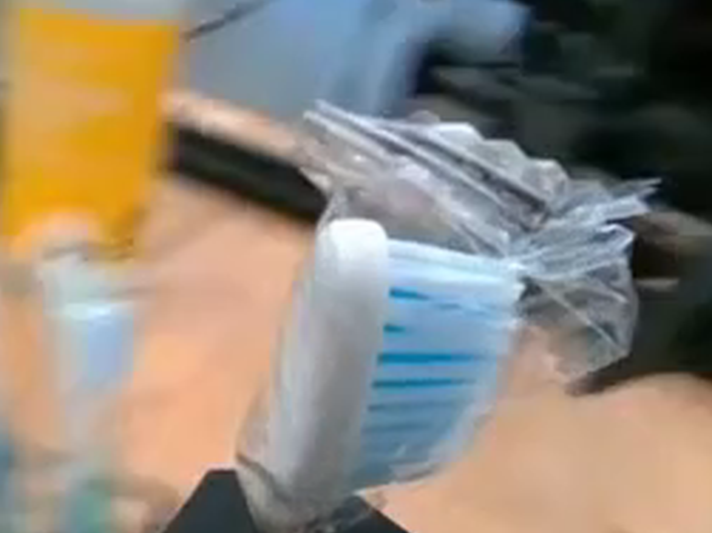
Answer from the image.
How far does the camera sit from the plastic-wrapped toothbrush @ (x=384, y=364)? -> 9.0 centimetres
Estimate the distance that separates point (x=78, y=103) and point (x=489, y=361). -> 45.5 centimetres
Please tell me the depth of point (x=78, y=103) as seen from the camera. -> 50.8 centimetres
Check if point (x=673, y=97) is closer to camera than point (x=489, y=361). (yes/no) -> no
